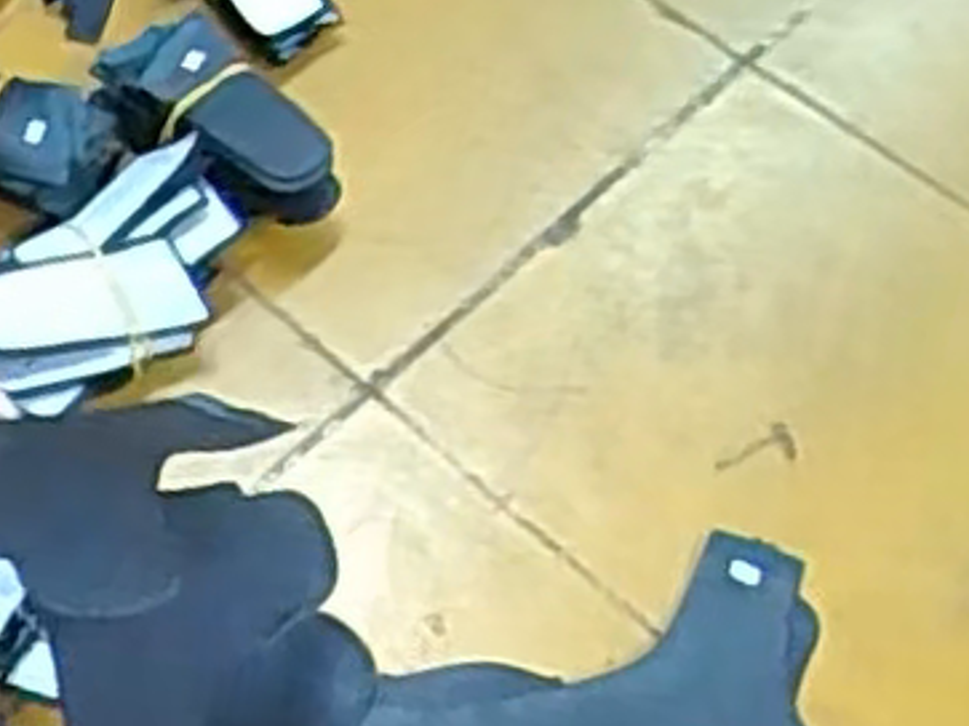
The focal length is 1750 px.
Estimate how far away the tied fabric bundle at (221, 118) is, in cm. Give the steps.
Edges: (133, 38), (317, 222)
Actual span ~ 8.8 cm
Span in pixels = sqrt((317 - 133)**2 + (222 - 38)**2) = 260 px
Depth = focal length * actual span / span in pixels = 1750 * 8.8 / 260 = 59.2 cm
